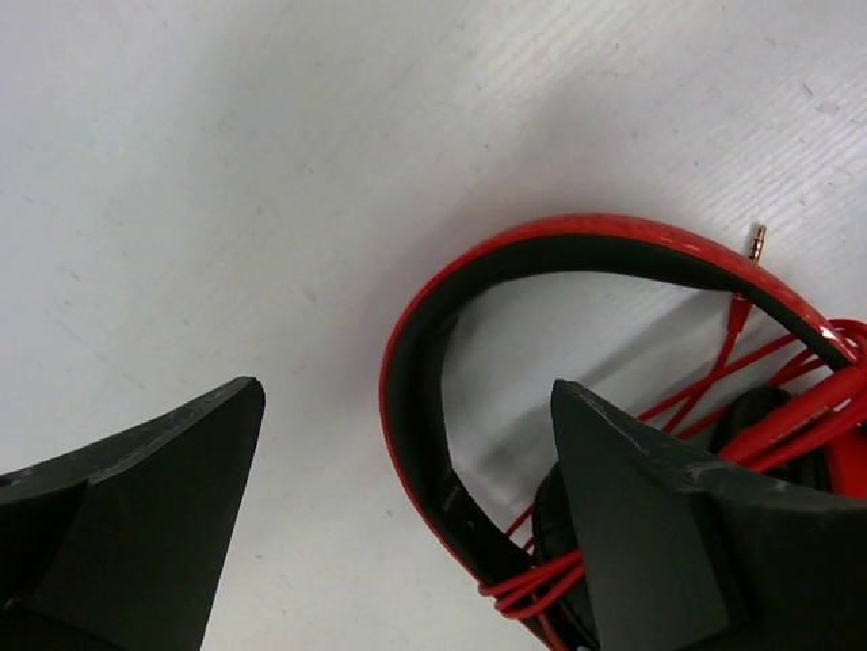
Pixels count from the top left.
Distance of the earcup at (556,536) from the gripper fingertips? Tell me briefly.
The gap is 8.7 cm.
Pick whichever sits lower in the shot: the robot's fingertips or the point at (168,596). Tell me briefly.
The point at (168,596) is lower in the shot.
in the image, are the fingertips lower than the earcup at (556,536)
No.
